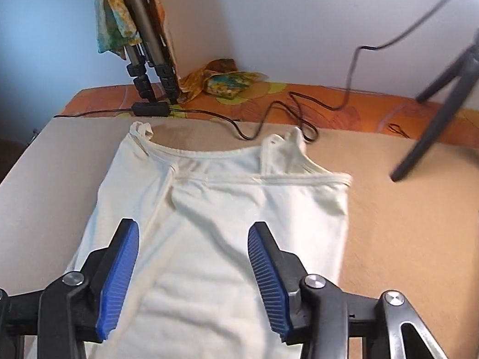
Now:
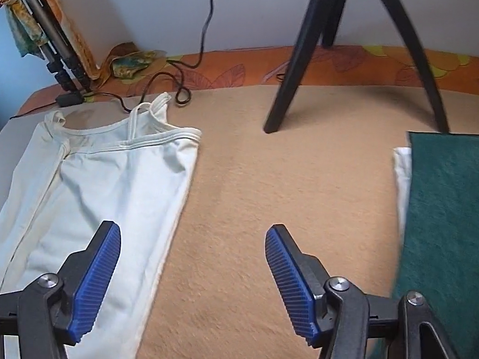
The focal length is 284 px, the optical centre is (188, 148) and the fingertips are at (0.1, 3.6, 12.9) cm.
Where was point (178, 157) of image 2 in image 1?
[338, 202]
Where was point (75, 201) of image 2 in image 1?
[203, 238]
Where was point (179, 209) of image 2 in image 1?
[342, 252]
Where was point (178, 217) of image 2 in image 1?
[341, 259]
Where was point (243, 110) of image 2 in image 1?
[372, 157]
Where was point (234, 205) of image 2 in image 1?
[383, 248]
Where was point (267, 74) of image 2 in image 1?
[380, 121]
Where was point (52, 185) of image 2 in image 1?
[161, 213]
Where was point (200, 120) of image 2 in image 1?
[333, 162]
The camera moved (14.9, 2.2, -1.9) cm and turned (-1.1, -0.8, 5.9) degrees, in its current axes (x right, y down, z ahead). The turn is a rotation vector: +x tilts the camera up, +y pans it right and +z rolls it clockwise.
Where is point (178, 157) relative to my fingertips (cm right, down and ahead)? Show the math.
Same point in image 1: (338, 202)
Lens distortion: too large to triangulate
Depth by eye ≈ 25.3 cm
Right of the camera = (x - centre x) * depth / focal length = (178 - 188) * 25.3 / 284 = -0.9 cm
Down from the camera = (y - centre y) * depth / focal length = (157 - 148) * 25.3 / 284 = 0.8 cm
From the fingertips = (right, down, depth) - fingertips = (-0.9, 0.8, 25.3) - (0.1, 3.6, 12.9) = (-1.0, -2.8, 12.4) cm
Between the fingers? no
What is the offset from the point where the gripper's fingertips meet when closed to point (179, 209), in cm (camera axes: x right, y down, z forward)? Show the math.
Same point in image 1: (342, 252)
Lens distortion: too large to triangulate
Depth by eye ≈ 22.6 cm
Right of the camera = (x - centre x) * depth / focal length = (179 - 188) * 22.6 / 284 = -0.7 cm
Down from the camera = (y - centre y) * depth / focal length = (209 - 148) * 22.6 / 284 = 4.9 cm
From the fingertips = (right, down, depth) - fingertips = (-0.7, 4.9, 22.6) - (0.1, 3.6, 12.9) = (-0.8, 1.3, 9.7) cm
Between the fingers? no
